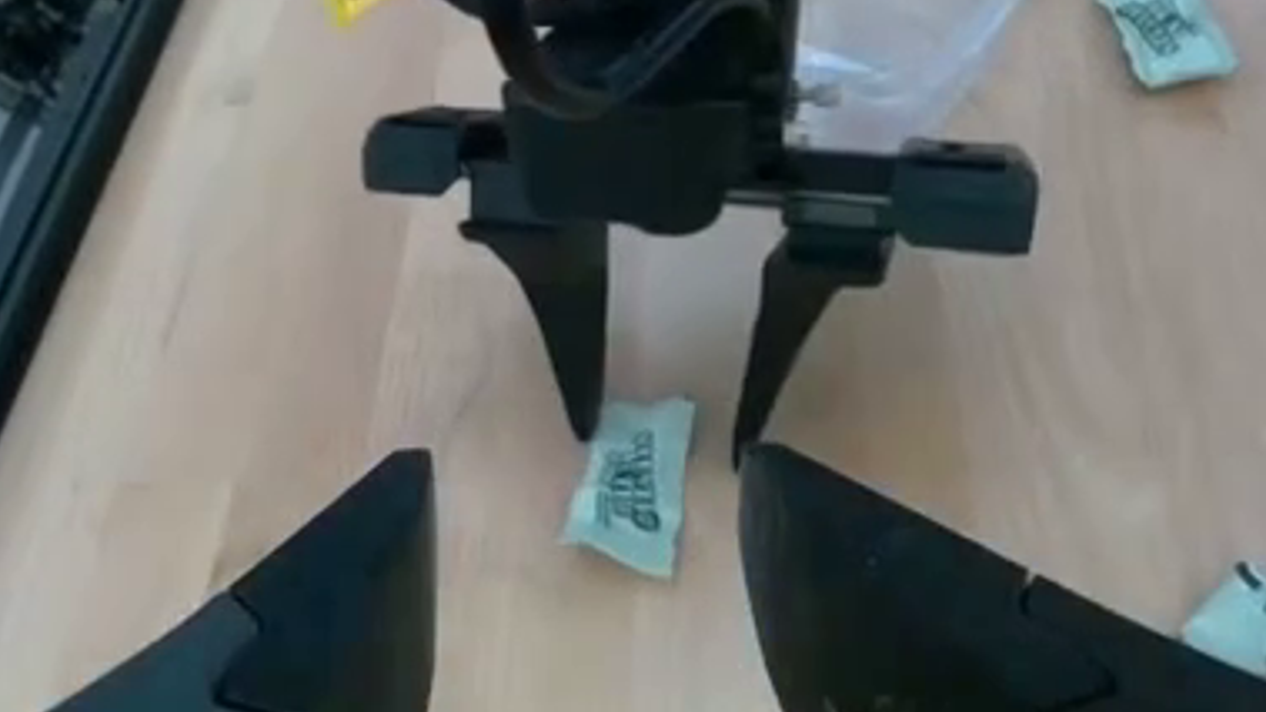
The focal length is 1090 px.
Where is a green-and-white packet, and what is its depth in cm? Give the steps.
Location: (629, 493)
Edge pixels: (587, 473), (682, 489)
Span in pixels = √((682 - 587)² + (489 - 473)²) = 96 px
Real span ≈ 2.9 cm
Distance from the camera = focal length × real span / span in pixels = 1090 × 2.9 / 96 = 32.9 cm
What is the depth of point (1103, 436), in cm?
29.4
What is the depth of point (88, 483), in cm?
39.3
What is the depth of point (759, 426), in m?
0.310
